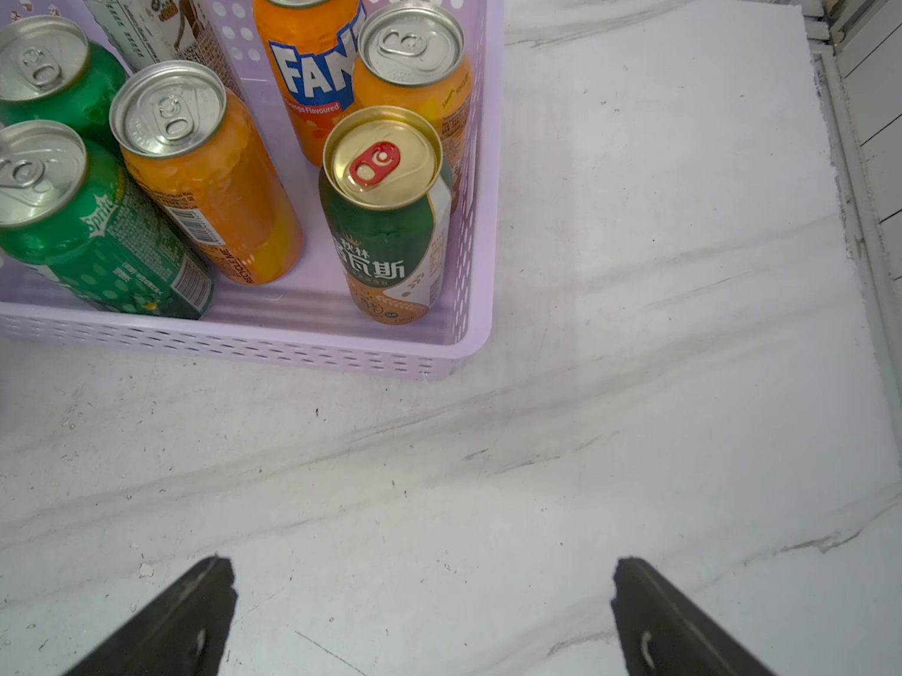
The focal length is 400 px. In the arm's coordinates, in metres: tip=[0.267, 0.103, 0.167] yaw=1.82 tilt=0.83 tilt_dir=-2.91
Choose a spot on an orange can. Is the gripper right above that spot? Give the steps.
Orange can: at (306, 30)
Spot straight below the gripper: (422, 541)
Error right in the image ≈ -0.064 m
Error up in the image ≈ 0.241 m
Image right, in the arm's axes = (cos(yaw), sin(yaw)) = (cos(1.82), sin(1.82)) = (-0.247, 0.969)
Image up, in the arm's axes = (-sin(yaw), cos(yaw)) = (-0.969, -0.247)
Move = error right × image right + error up × image up = -0.064 × (-0.247, 0.969) + 0.241 × (-0.969, -0.247) = (-0.218, -0.122) m
Goal = tip + move = (0.267, 0.103) + (-0.218, -0.122) = (0.049, -0.019) m
Distance to move = √((-0.218)² + (-0.122)²) = 0.250 m
Lined up (within 0.02 m)? 0.250 ≥ 0.02, so no
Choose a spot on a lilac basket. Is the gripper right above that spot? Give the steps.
Lilac basket: at (295, 313)
Spot straight below the gripper: (422, 541)
Error right in the image ≈ -0.092 m
Error up in the image ≈ 0.139 m
Image right, in the arm's axes = (cos(yaw), sin(yaw)) = (cos(1.82), sin(1.82)) = (-0.247, 0.969)
Image up, in the arm's axes = (-sin(yaw), cos(yaw)) = (-0.969, -0.247)
Move = error right × image right + error up × image up = -0.092 × (-0.247, 0.969) + 0.139 × (-0.969, -0.247) = (-0.112, -0.123) m
Goal = tip + move = (0.267, 0.103) + (-0.112, -0.123) = (0.155, -0.020) m
Distance to move = √((-0.112)² + (-0.123)²) = 0.166 m
Lined up (within 0.02 m)? 0.166 ≥ 0.02, so no
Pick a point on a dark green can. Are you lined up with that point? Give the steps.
Dark green can: at (51, 197)
Spot straight below the gripper: (422, 541)
Error right in the image ≈ -0.164 m
Error up in the image ≈ 0.135 m
Image right, in the arm's axes = (cos(yaw), sin(yaw)) = (cos(1.82), sin(1.82)) = (-0.247, 0.969)
Image up, in the arm's axes = (-sin(yaw), cos(yaw)) = (-0.969, -0.247)
Move = error right × image right + error up × image up = -0.164 × (-0.247, 0.969) + 0.135 × (-0.969, -0.247) = (-0.090, -0.192) m
Goal = tip + move = (0.267, 0.103) + (-0.090, -0.192) = (0.177, -0.089) m
Distance to move = √((-0.090)² + (-0.192)²) = 0.212 m
Lined up (within 0.02 m)? 0.212 ≥ 0.02, so no
